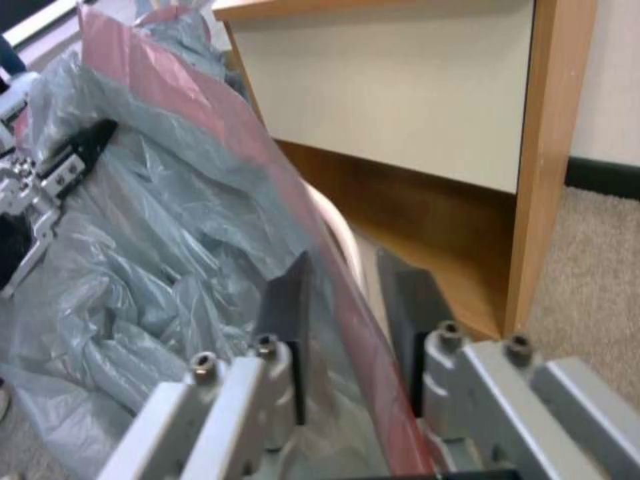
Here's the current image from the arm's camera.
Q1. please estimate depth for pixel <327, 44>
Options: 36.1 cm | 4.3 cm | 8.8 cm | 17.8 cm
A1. 36.1 cm

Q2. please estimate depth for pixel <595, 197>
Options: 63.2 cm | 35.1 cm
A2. 63.2 cm

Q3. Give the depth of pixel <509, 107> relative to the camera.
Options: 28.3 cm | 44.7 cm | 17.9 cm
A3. 28.3 cm

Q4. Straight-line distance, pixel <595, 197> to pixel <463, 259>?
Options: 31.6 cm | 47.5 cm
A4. 31.6 cm

